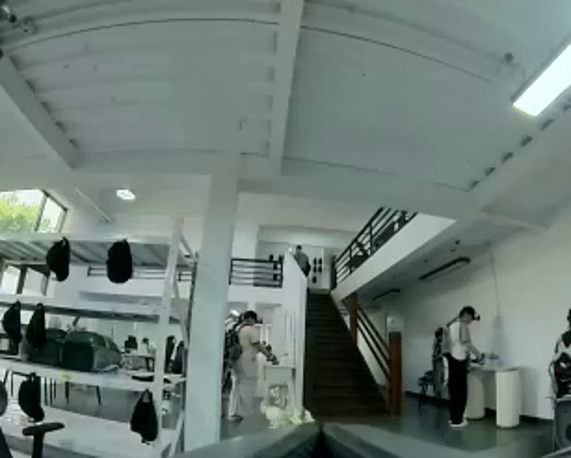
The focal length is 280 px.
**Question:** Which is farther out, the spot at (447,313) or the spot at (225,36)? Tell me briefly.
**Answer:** I'd go with the spot at (447,313).

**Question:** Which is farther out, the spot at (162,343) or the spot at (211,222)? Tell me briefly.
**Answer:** I'd go with the spot at (211,222).

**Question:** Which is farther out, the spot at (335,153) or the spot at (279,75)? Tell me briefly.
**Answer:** I'd go with the spot at (335,153).

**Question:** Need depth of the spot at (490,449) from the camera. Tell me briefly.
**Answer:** Approximately 1.60 m.

